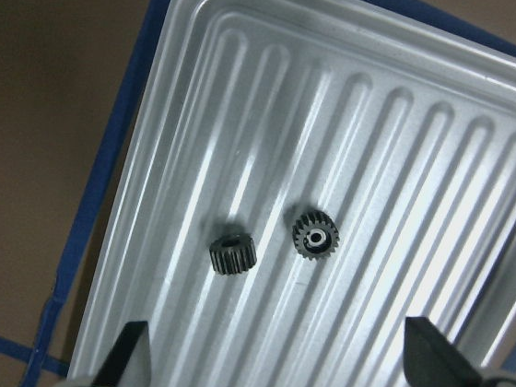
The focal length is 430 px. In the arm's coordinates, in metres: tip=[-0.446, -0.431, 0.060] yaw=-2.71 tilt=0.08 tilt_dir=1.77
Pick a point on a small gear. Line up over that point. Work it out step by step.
Small gear: pixel (315, 232)
Going straight down, the gripper lands at: (267, 266)
Offset right in the picture ~ 0.024 m
Offset up in the picture ~ 0.020 m
Picture right, in the arm's axes = (cos(yaw), sin(yaw)) = (cos(-2.71), sin(-2.71)) = (-0.908, -0.418)
Picture up, in the arm's axes = (-sin(yaw), cos(yaw)) = (0.418, -0.908)
Move = offset right * picture right + offset up * picture up = 0.024 * (-0.908, -0.418) + 0.020 * (0.418, -0.908) = (-0.013, -0.028) m
Goal = tip + move = (-0.446, -0.431) + (-0.013, -0.028) = (-0.459, -0.459) m
Length of the move = sqrt((-0.013)**2 + (-0.028)**2) = 0.031 m
Lined up to begin with (within 0.02 m)? 0.031 >= 0.02, so no
